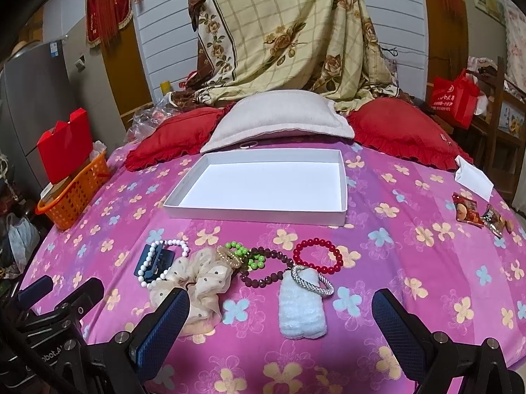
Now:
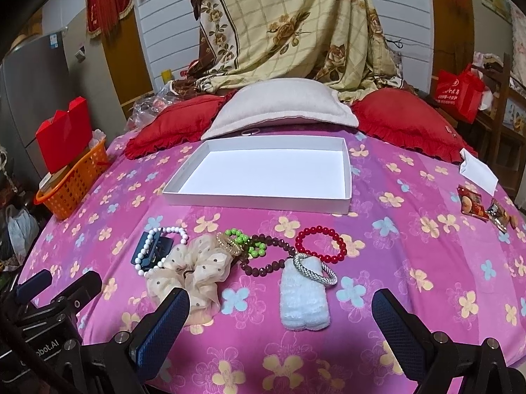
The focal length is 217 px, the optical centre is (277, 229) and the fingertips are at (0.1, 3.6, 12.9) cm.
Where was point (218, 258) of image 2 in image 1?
[219, 271]
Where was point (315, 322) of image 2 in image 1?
[312, 330]
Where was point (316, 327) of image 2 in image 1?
[313, 335]
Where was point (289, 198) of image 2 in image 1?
[286, 212]
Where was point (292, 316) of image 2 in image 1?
[291, 325]
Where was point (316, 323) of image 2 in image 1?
[313, 332]
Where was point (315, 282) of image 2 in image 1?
[312, 293]
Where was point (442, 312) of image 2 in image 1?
[437, 318]
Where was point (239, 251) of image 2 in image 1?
[239, 263]
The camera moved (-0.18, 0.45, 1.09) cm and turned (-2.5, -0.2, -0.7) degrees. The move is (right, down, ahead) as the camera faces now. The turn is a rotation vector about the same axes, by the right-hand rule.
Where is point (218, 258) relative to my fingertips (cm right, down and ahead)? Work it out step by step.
Match in image 1: (219, 271)
Lens distortion: small
Corrected for the turn = (219, 271) rotated by (2.5, 0.2, 0.7) degrees = (220, 261)
Disparity in y = 261 − 258 = 3 px, too small to triangulate
Depth ≈ 24.9 cm
Right of the camera ≈ -7.0 cm
Down from the camera ≈ 3.5 cm
From the fingertips = (right, down, depth) − fingertips = (-7.0, 3.5, 24.9) − (0.1, 3.6, 12.9) = (-7.1, -0.1, 12.0) cm
Between the fingers? no
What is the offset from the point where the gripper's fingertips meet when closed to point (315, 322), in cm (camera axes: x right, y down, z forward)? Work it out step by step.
Match in image 1: (312, 330)
Lens distortion: small
Corrected for the turn = (312, 330) rotated by (2.5, 0.2, 0.7) degrees = (311, 319)
Disparity in x = 311 − 315 = -4 px, too small to triangulate
Depth ≈ 19.5 cm
Right of the camera ≈ 3.7 cm
Down from the camera ≈ 9.0 cm
From the fingertips = (right, down, depth) − fingertips = (3.7, 9.0, 19.5) − (0.1, 3.6, 12.9) = (3.6, 5.4, 6.6) cm
Between the fingers? no
